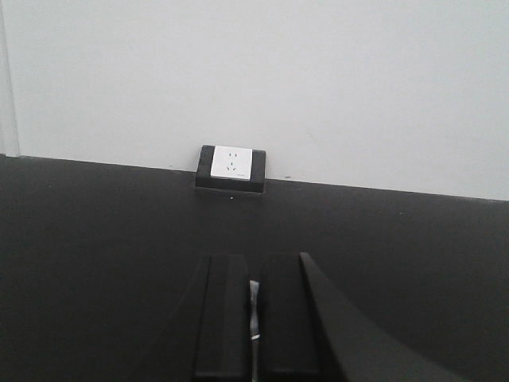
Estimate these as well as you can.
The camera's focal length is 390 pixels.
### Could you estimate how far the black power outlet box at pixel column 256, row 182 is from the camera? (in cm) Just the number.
83.6

